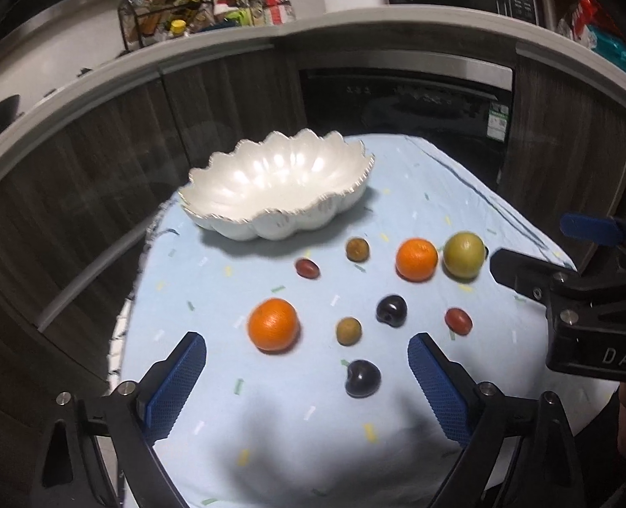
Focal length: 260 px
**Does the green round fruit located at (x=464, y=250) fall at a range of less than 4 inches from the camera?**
No.

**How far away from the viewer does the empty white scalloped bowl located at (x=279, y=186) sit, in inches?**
17.0

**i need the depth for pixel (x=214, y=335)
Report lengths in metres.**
0.234

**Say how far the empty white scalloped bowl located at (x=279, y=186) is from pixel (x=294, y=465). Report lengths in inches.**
15.6

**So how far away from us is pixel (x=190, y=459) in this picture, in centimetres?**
14.3

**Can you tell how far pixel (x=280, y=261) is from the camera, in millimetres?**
302

